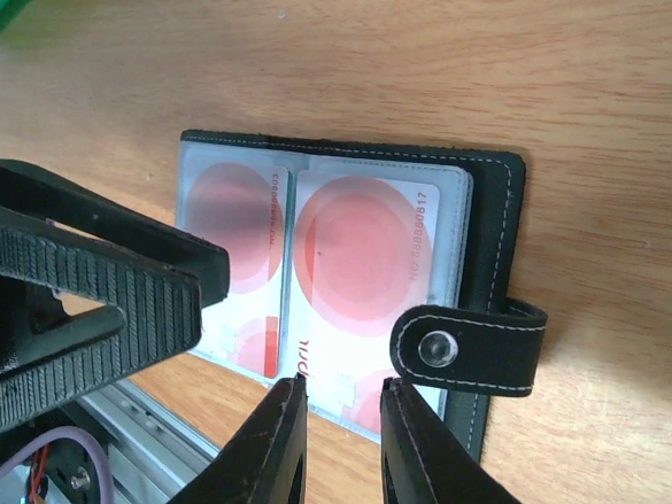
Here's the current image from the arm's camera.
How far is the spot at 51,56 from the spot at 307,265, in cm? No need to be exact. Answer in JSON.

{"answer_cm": 25}

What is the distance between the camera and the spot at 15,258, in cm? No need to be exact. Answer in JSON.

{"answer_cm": 8}

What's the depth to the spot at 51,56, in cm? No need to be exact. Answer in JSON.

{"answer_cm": 29}

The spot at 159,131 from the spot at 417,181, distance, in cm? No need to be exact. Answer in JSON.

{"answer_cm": 15}

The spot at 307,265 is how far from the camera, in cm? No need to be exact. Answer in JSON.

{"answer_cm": 16}

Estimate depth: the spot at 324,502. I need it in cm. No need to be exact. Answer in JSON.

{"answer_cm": 19}

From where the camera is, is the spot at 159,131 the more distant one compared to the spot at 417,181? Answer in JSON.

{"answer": true}

